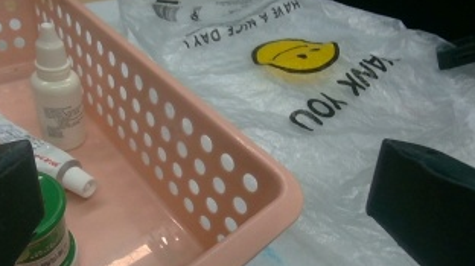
Quick check: width of the white dropper bottle? Report lengths in m. Tell me briefly. The white dropper bottle has a width of 0.03m.
Need to know how long the white dropper bottle is before moving on. Report lengths in m. Tell me briefly. In real life, the white dropper bottle is about 0.08m long.
The white dropper bottle is how far from the camera? Report lengths in m. Tell me briefly. The white dropper bottle lies at roughly 0.20m from the camera.
